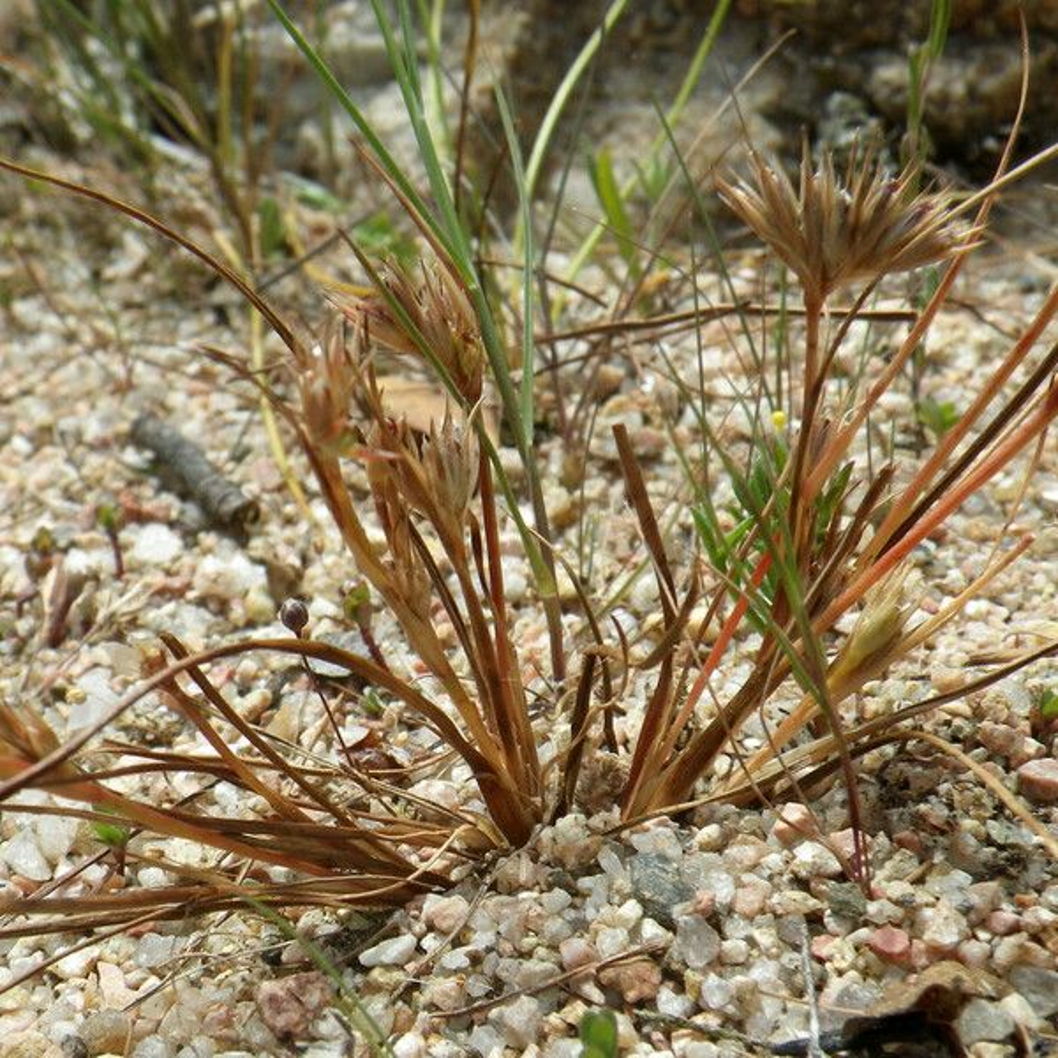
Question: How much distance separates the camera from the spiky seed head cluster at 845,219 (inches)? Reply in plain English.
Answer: 3.7 inches or so.

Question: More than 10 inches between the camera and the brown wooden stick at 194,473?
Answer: No.

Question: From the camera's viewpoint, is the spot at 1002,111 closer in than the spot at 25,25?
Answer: Yes.

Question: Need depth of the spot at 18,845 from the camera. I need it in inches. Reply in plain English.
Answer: It's 4.8 inches away.

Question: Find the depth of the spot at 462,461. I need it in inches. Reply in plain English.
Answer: It's 3.9 inches away.

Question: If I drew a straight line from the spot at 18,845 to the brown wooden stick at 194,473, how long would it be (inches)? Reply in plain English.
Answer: Looks like 1.5 inches.

